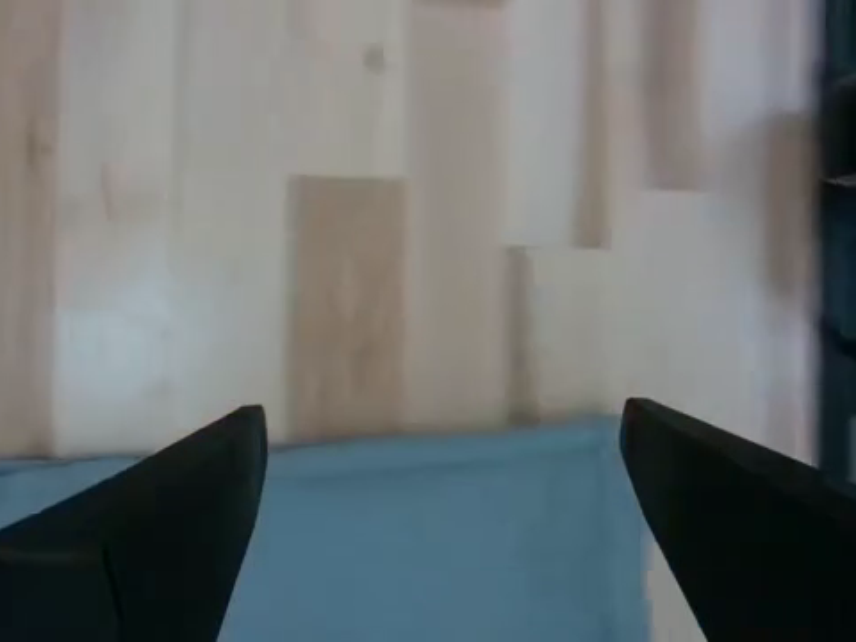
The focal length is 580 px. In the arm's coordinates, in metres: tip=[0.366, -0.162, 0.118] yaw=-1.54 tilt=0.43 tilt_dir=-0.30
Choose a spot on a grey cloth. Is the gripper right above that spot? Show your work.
Grey cloth: at (350, 537)
Spot straight below the gripper: (372, 392)
Error right in the image ≈ -0.009 m
Error up in the image ≈ -0.055 m
Image right, in the arm's axes = (cos(yaw), sin(yaw)) = (cos(-1.54), sin(-1.54)) = (0.031, -1.000)
Image up, in the arm's axes = (-sin(yaw), cos(yaw)) = (1.000, 0.031)
Move = error right × image right + error up × image up = -0.009 × (0.031, -1.000) + (-0.055) × (1.000, 0.031) = (-0.055, 0.007) m
Goal = tip + move = (0.366, -0.162) + (-0.055, 0.007) = (0.311, -0.155) m
Length of the move = √((-0.055)² + 0.007²) = 0.055 m
Lined up (within 0.02 m)? 0.055 ≥ 0.02, so no
